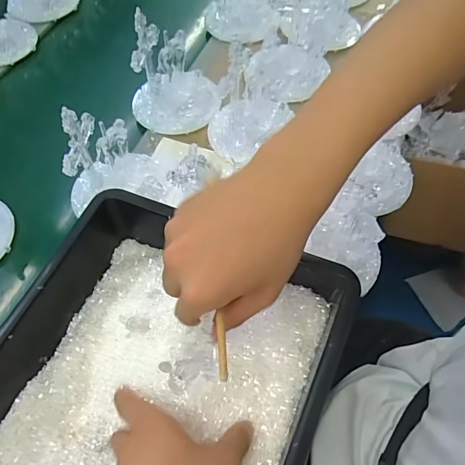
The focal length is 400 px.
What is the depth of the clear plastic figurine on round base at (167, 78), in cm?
55.5
